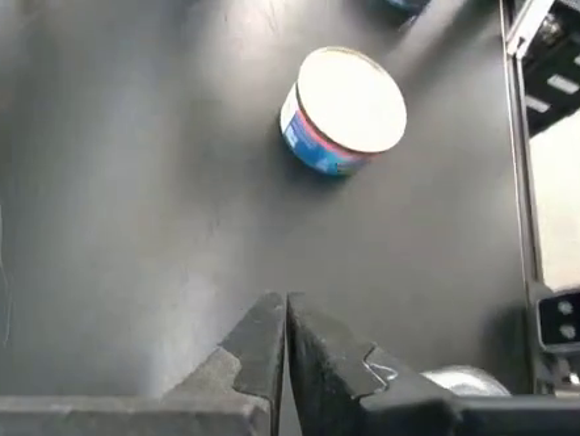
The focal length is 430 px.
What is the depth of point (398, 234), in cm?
32.0
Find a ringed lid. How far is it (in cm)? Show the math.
Location: (349, 92)
Edges: (308, 56), (395, 143)
Size in pixels = √((395 − 308)² + (143 − 56)²) = 123 px
Real size ≈ 8.7 cm
Distance = focal length × real size / size in pixels = 430 × 8.7 / 123 = 30.4 cm
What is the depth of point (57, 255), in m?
0.240
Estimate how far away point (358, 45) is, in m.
0.383
